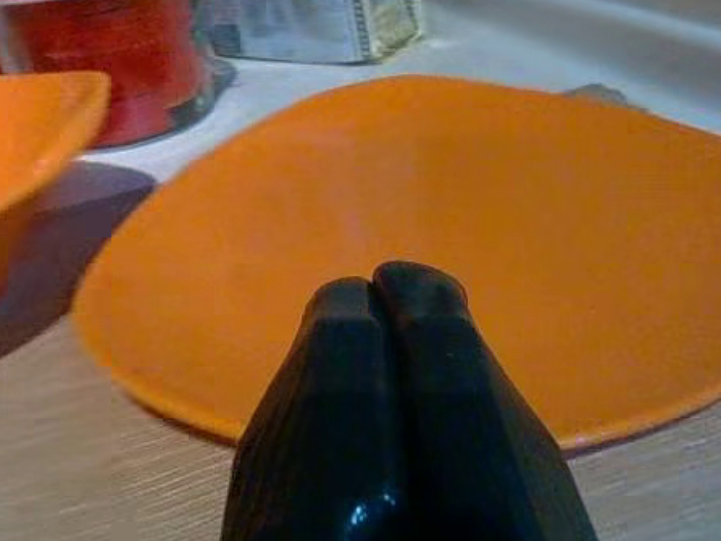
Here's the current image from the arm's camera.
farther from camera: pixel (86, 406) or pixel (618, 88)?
pixel (618, 88)

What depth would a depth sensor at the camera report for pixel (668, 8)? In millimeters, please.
316 millimeters

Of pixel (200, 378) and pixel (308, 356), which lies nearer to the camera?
pixel (308, 356)

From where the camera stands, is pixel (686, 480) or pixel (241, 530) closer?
pixel (241, 530)

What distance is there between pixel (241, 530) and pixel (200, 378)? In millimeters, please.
103 millimeters

